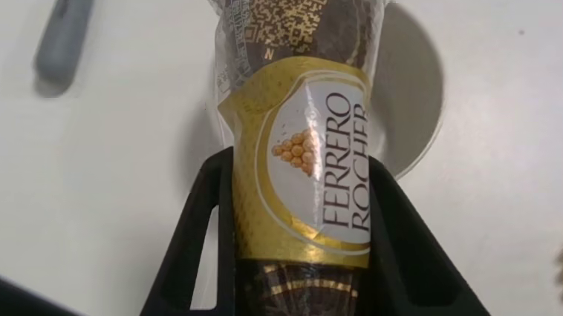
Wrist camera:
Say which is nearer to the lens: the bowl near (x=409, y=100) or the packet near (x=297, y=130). packet
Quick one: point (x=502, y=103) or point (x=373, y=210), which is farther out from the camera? point (x=502, y=103)
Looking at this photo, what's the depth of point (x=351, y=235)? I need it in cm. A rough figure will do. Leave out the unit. 9
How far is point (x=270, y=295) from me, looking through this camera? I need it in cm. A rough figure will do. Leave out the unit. 8
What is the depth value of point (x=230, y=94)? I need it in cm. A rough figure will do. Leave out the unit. 10
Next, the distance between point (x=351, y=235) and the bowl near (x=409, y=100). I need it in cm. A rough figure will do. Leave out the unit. 20
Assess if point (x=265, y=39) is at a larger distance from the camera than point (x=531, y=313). No.
